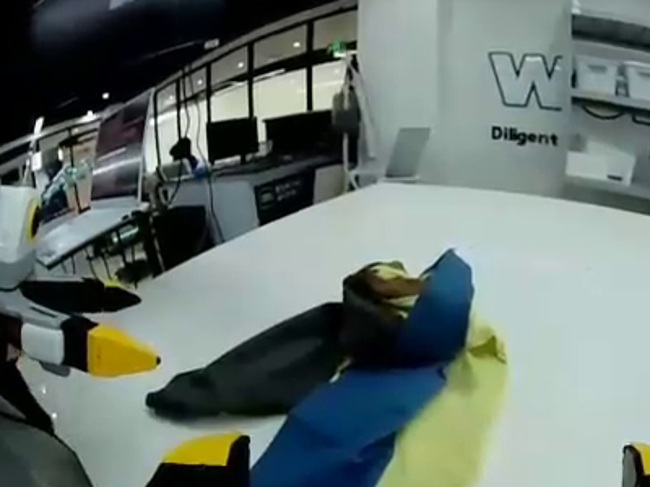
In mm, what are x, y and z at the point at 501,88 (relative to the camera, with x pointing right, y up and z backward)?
(1257, 1258, -2214)

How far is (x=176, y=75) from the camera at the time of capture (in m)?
5.071

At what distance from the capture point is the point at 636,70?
3.826 ft

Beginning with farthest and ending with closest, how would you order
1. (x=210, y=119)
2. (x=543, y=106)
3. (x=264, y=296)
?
(x=210, y=119)
(x=543, y=106)
(x=264, y=296)

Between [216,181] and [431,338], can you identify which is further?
[216,181]

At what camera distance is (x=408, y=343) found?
0.263m

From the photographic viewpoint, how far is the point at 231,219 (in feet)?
7.984

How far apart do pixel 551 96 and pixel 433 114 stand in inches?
36.63

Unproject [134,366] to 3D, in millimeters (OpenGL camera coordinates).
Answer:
(-142, -78, -207)

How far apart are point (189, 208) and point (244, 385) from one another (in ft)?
8.361

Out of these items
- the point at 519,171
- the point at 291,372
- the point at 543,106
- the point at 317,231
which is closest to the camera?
the point at 291,372

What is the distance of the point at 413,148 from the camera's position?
223.0cm

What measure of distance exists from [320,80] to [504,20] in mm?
2124

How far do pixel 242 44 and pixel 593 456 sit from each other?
5.071 m

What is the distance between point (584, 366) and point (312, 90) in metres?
4.000

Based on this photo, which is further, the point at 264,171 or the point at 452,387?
the point at 264,171

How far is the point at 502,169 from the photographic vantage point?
7.859 feet

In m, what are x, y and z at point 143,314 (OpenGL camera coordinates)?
(-0.295, -0.097, -0.485)

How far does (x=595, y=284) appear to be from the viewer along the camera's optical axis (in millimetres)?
380

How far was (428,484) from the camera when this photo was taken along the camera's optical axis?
0.173 meters

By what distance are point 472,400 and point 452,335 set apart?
5.7 centimetres

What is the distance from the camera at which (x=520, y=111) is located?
2179 millimetres

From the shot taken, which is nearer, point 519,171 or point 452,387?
point 452,387
